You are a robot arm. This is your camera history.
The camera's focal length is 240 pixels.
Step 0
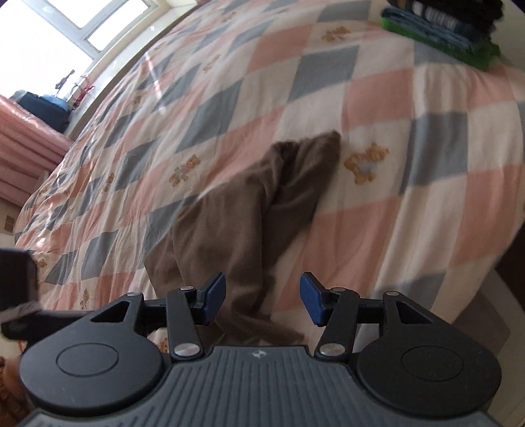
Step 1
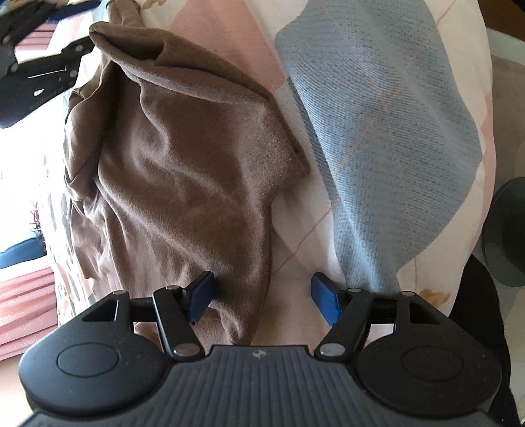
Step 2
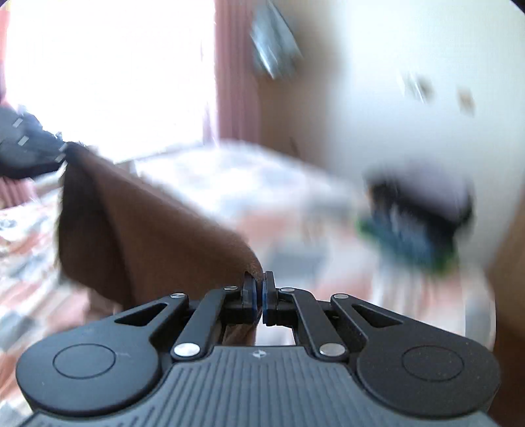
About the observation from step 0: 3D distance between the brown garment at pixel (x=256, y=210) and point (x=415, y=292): 25.1 centimeters.
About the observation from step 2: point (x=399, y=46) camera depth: 111.3 centimeters.
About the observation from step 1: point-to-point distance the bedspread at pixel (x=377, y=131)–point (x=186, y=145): 11.2 centimeters.
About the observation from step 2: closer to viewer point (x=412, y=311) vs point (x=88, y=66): Point (x=412, y=311).
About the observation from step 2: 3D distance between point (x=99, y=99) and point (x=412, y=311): 273.2 centimeters.
